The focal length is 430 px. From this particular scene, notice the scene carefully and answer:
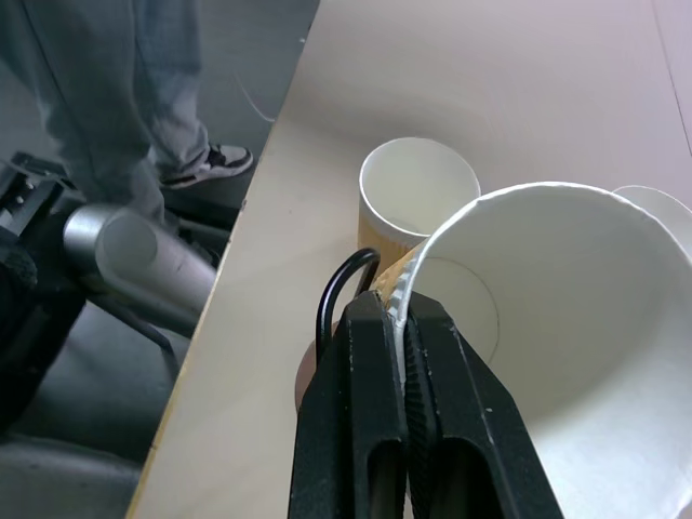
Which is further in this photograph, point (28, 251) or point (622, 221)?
point (28, 251)

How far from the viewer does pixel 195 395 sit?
0.262 meters

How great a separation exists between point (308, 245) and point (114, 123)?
1.956 ft

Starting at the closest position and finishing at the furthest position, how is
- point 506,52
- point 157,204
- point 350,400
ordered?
point 350,400
point 506,52
point 157,204

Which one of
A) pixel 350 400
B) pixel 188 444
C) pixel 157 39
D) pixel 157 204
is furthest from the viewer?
pixel 157 204

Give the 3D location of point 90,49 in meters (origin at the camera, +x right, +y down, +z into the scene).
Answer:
(-0.367, -0.308, 0.621)

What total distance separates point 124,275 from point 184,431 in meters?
0.212

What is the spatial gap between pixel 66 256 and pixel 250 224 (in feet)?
0.640

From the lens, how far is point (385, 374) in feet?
0.209

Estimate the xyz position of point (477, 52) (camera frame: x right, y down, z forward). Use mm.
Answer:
(140, -212, 435)

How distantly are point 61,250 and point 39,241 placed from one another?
0.059ft

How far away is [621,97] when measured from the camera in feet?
1.411

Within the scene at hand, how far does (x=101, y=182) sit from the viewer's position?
81.0 centimetres

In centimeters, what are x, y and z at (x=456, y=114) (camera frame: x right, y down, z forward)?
(10.7, -13.4, 39.3)

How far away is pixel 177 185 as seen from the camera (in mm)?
1094

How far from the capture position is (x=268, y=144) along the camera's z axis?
0.356 metres

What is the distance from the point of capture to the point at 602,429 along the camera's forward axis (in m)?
0.110

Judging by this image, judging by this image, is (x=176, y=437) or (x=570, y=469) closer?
(x=570, y=469)

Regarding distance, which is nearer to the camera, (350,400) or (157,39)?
(350,400)

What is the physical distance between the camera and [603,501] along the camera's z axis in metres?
0.098

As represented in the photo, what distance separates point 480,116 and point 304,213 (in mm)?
197

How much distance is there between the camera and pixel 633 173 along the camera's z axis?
0.383 meters

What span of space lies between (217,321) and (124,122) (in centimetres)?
61.6
